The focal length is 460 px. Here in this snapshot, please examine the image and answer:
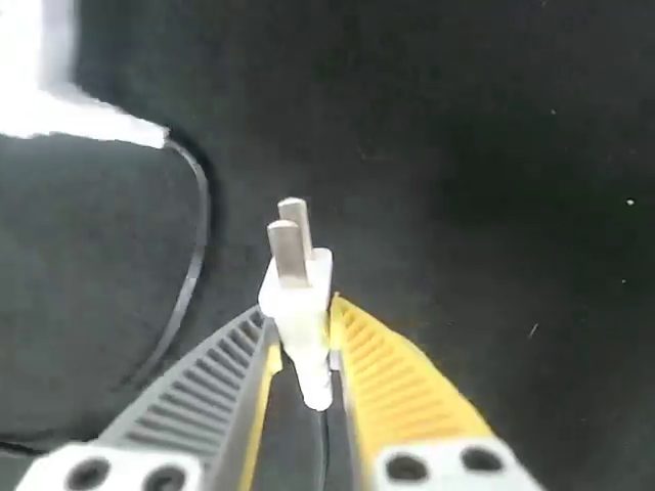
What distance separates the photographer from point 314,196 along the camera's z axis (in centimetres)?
16.3

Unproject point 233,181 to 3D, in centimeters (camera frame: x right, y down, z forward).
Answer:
(-3.0, -2.1, 16.6)

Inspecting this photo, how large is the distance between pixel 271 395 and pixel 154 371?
4.9cm

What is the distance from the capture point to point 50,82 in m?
0.14

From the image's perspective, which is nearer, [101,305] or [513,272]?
[513,272]

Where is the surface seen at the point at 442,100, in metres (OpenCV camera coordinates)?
(0.040, -0.045, 0.150)

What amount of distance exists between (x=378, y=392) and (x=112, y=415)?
0.15 metres

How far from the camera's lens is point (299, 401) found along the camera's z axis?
0.604ft

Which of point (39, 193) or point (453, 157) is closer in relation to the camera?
point (453, 157)

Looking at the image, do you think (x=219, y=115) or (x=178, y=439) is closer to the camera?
(x=178, y=439)

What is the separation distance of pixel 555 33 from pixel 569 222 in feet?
0.19

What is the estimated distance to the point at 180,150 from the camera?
0.17m

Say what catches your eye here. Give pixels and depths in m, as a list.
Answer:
- curved black lead (194, 266): 0.176 m
- white two-prong plug (296, 292): 0.112 m
- black desk (492, 153): 0.152 m

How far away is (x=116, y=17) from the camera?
158 mm

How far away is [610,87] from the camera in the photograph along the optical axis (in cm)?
14.2

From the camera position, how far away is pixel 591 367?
165mm

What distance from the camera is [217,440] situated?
0.08 m

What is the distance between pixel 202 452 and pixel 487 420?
0.435 ft
